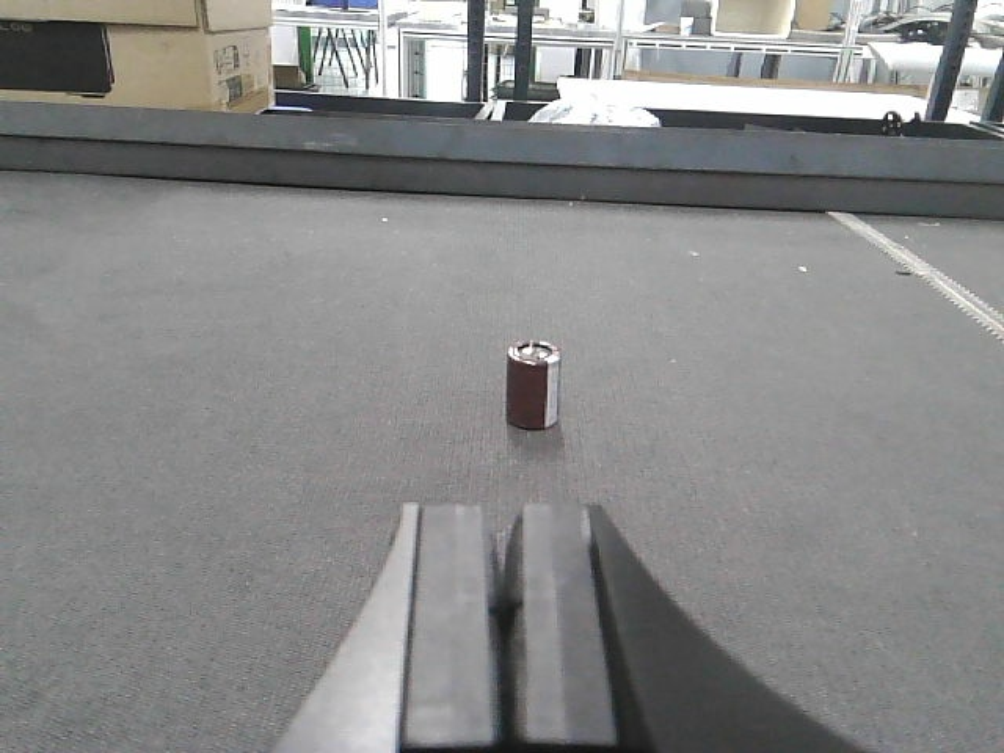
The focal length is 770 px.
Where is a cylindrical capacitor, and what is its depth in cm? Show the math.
Pixel: (534, 386)
Endpoints: (530, 428), (534, 340)
Apparent size = √((534 - 530)² + (428 - 340)²) = 88 px
Real size ≈ 4.9 cm
Depth = focal length · real size / apparent size = 770 · 4.9 / 88 = 42.9 cm
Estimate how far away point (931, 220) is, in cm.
89.1
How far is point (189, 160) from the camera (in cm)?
88.7
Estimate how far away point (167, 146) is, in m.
0.880
